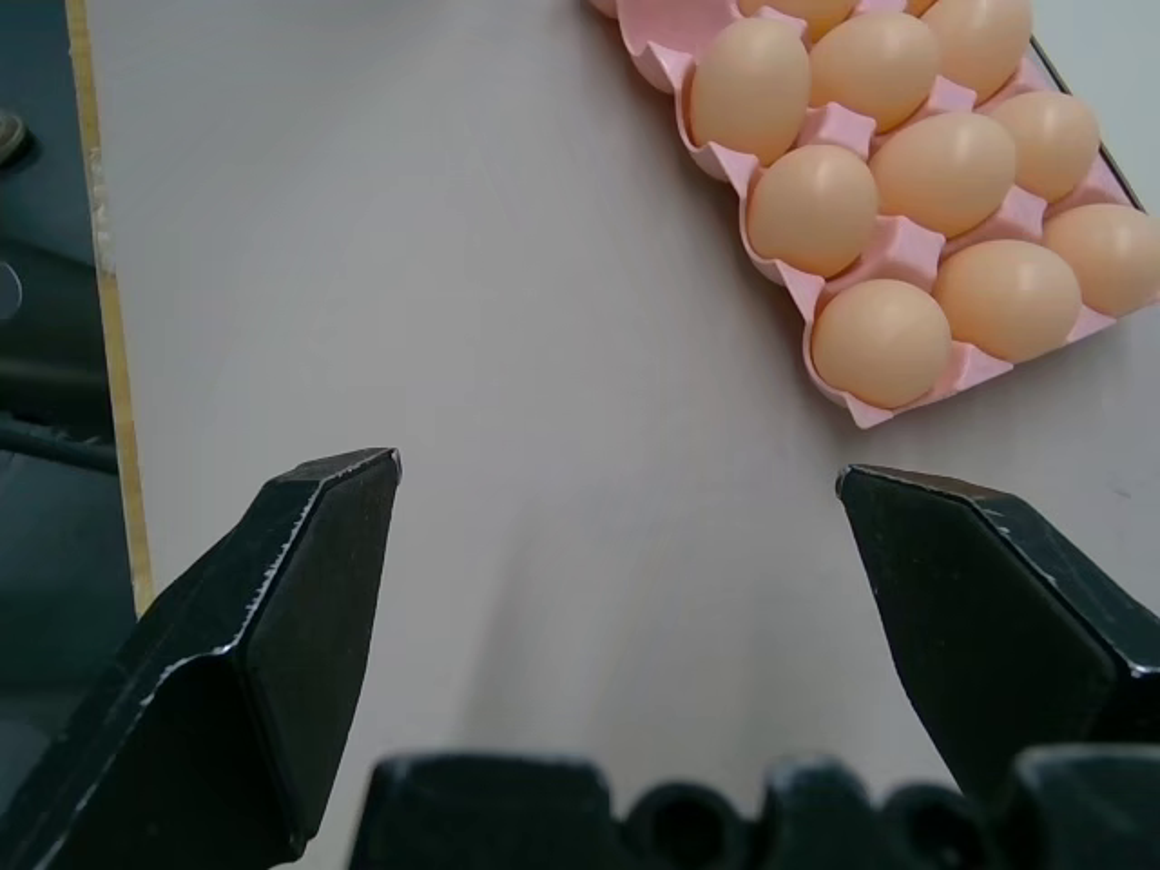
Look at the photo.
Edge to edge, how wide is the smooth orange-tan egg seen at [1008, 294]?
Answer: About 4.2 cm.
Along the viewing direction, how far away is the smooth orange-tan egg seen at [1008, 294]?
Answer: Somewhere near 21.3 cm.
